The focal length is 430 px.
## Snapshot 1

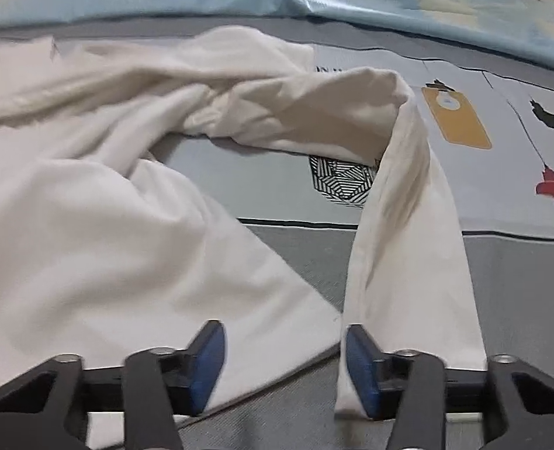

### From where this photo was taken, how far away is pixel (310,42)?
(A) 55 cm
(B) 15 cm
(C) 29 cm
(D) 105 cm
(A) 55 cm

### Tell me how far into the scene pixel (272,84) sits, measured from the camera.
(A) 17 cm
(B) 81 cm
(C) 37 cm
(C) 37 cm

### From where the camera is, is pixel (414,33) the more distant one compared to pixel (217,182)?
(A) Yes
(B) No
(A) Yes

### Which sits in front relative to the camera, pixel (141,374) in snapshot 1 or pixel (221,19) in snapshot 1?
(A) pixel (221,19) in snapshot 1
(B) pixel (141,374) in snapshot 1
(B) pixel (141,374) in snapshot 1

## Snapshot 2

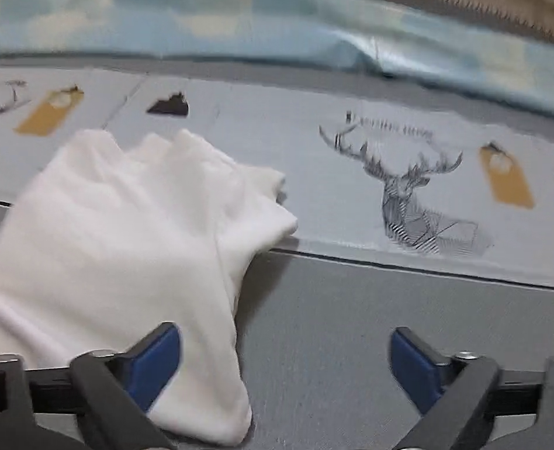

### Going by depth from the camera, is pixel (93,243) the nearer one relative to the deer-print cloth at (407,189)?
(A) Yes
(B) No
(A) Yes

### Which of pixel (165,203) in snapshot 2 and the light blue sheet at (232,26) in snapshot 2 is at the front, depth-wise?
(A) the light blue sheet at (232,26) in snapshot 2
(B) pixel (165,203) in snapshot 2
(B) pixel (165,203) in snapshot 2

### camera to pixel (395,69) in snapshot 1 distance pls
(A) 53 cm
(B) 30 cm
(A) 53 cm

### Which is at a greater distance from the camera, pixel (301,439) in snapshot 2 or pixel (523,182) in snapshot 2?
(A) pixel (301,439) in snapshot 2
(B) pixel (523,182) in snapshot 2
(B) pixel (523,182) in snapshot 2

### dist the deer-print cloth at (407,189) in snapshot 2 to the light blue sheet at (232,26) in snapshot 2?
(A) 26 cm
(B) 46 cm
(B) 46 cm

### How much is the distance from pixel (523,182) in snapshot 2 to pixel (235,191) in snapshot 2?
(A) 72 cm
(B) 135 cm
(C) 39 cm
(C) 39 cm

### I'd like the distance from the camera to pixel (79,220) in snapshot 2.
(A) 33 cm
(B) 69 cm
(A) 33 cm

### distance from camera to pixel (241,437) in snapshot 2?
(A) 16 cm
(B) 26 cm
(B) 26 cm

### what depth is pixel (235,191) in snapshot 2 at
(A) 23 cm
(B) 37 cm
(B) 37 cm

